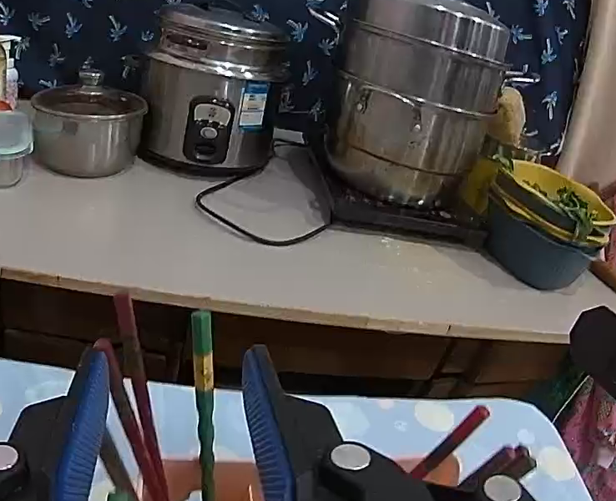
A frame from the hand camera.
| lens-to-point at (454, 78) distance | 27.8 inches |
| the point at (311, 58) distance from viewpoint | 40.8 inches |
| lens-to-point at (326, 137) distance | 34.0 inches |
| range to the point at (57, 445) | 3.0 inches |
| depth to the point at (436, 187) | 32.1 inches |
| the point at (138, 176) distance to camera | 31.1 inches |
| distance from camera to the point at (165, 486) | 9.6 inches |
